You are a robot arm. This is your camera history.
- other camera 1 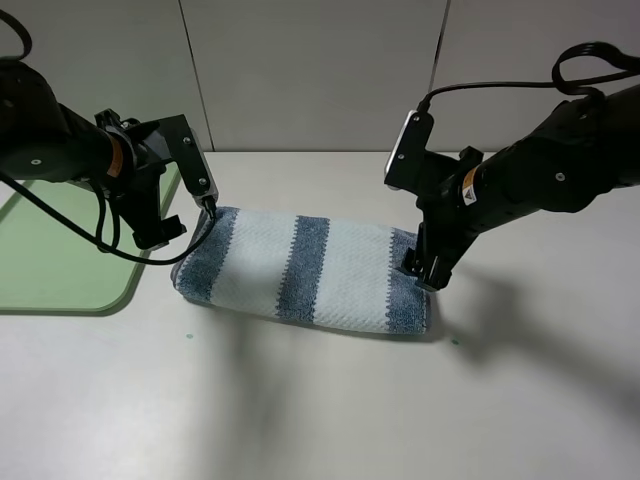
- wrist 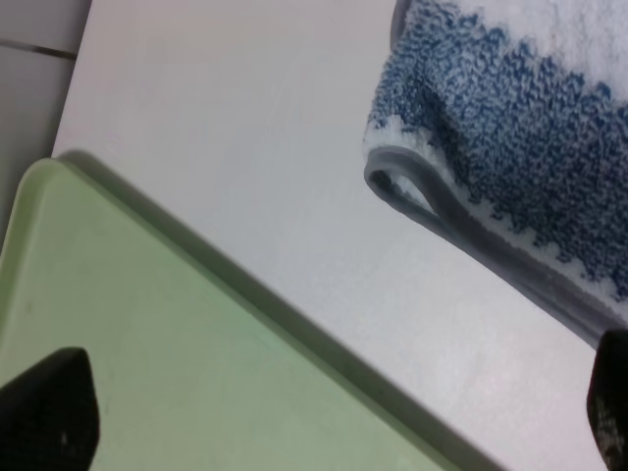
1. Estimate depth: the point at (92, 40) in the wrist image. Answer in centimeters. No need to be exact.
31
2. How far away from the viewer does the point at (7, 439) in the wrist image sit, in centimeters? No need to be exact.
9
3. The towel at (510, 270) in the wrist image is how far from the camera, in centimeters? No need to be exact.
17
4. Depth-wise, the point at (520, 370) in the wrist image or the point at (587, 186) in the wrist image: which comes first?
point at (587, 186) in the wrist image
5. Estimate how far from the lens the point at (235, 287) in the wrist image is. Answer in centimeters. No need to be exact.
27
